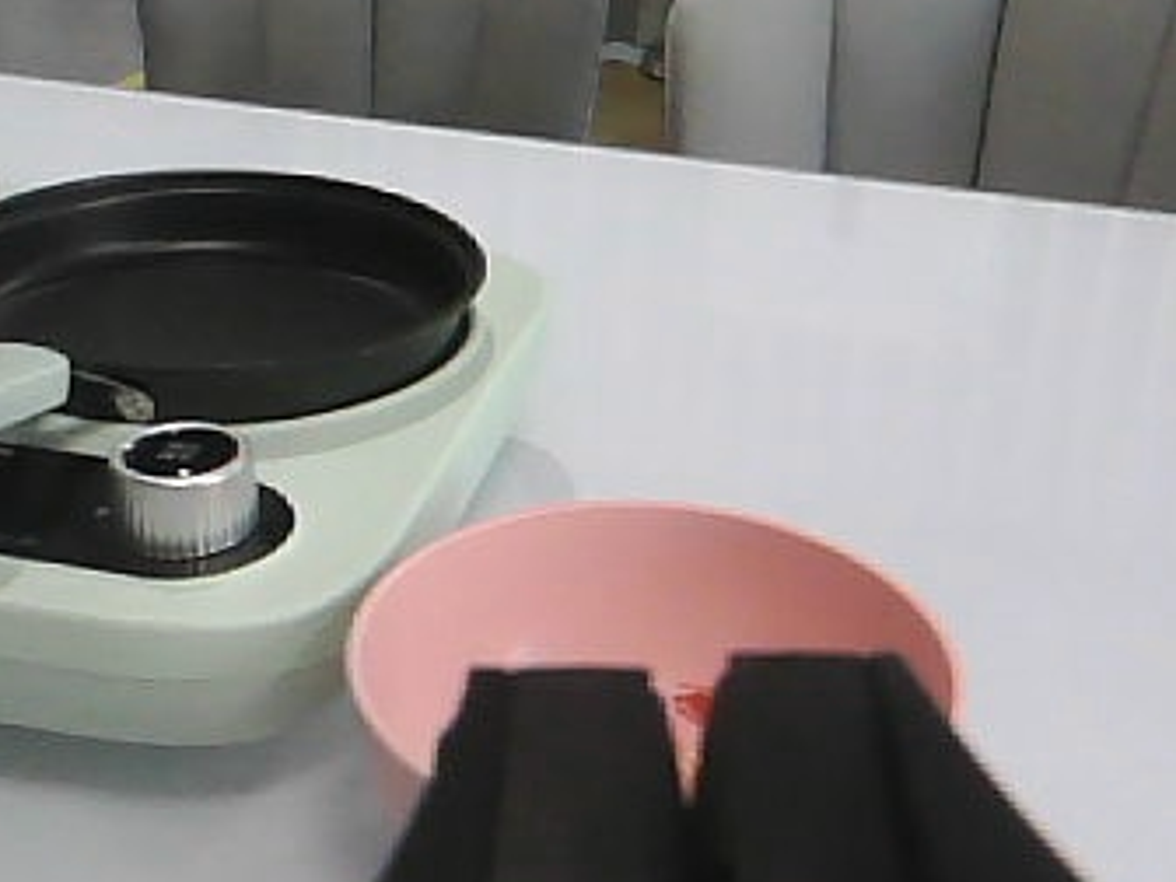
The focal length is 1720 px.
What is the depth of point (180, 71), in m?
1.713
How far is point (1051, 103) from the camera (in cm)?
130.1
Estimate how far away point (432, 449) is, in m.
0.451
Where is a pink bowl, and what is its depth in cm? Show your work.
Location: (670, 589)
Opposite edges: (347, 672), (917, 603)
Span in the image = sqrt((917 - 347)**2 + (672 - 603)**2) = 574 px
Actual span ~ 13.1 cm
Distance = focal length * actual span / span in the image = 1720 * 13.1 / 574 = 39.3 cm
